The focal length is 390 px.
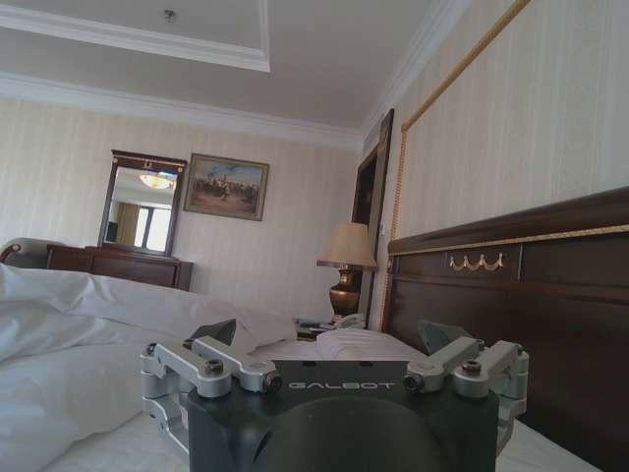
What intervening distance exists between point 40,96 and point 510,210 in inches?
174.77

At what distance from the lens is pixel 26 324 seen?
71.8cm

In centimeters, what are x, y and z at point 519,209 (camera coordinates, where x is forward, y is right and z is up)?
(115.2, 62.9, 8.9)

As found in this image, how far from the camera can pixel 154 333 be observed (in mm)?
996

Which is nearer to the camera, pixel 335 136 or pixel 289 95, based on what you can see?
pixel 289 95

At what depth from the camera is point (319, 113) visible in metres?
3.76

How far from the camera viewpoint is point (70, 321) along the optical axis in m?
0.81

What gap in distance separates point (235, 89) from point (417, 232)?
2.32 metres

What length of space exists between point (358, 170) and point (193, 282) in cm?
202.2

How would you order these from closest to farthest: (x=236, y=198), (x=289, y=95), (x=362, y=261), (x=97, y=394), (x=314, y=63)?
1. (x=97, y=394)
2. (x=362, y=261)
3. (x=314, y=63)
4. (x=289, y=95)
5. (x=236, y=198)

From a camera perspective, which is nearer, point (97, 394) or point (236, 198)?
point (97, 394)

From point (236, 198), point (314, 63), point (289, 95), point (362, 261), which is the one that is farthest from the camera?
point (236, 198)

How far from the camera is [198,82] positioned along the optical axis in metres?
3.41

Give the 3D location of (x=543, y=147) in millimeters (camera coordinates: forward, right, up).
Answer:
(1080, 661, 259)

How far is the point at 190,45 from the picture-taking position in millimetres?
2982

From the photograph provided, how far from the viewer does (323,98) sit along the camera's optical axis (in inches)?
135.33

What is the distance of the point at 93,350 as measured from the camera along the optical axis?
2.680 ft

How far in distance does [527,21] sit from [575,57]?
0.35 m

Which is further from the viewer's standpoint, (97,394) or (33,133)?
(33,133)

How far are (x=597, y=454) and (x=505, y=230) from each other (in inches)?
22.70

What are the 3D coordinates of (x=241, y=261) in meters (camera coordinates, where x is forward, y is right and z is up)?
(3.884, -0.691, -0.217)

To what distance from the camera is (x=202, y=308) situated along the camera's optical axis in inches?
45.88

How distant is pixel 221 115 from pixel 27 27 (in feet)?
5.46
